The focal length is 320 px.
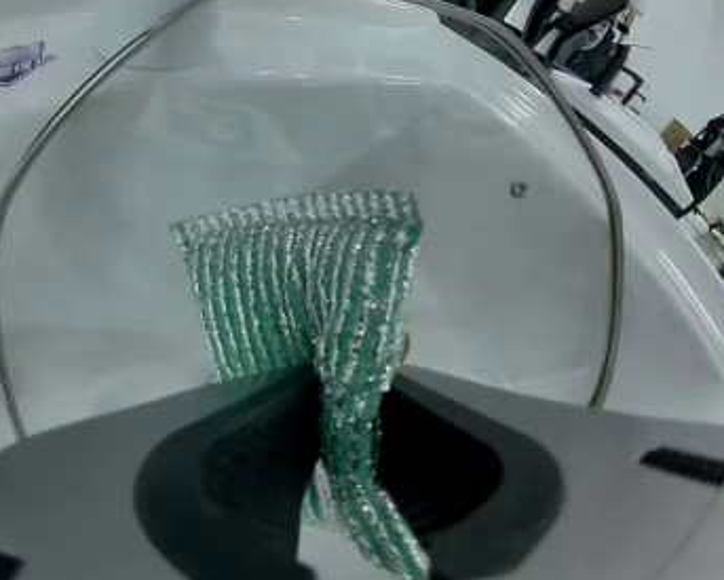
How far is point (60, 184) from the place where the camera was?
8.5 centimetres

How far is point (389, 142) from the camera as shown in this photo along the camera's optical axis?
199 millimetres

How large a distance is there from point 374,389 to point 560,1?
1455mm

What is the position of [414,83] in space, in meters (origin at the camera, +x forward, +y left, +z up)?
(0.172, -0.036, 0.129)

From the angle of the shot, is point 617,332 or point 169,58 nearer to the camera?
point 169,58

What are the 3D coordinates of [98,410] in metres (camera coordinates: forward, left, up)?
(0.152, 0.148, -0.078)

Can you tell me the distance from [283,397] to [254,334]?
2.8 centimetres

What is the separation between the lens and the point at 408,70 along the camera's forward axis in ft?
0.566

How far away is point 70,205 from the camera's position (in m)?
0.095

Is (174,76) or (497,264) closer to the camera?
(174,76)

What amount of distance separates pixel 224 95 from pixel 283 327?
9.7cm

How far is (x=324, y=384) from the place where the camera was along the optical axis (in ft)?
0.309

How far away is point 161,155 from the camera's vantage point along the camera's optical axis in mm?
109

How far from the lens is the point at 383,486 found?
10.2 centimetres

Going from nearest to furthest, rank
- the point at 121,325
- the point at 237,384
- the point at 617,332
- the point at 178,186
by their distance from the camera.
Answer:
the point at 237,384 → the point at 178,186 → the point at 121,325 → the point at 617,332

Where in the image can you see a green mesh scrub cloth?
(305,287)

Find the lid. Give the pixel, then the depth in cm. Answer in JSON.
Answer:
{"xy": [505, 245], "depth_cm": 22.3}

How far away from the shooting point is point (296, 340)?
0.099 metres

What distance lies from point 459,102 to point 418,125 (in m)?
0.035
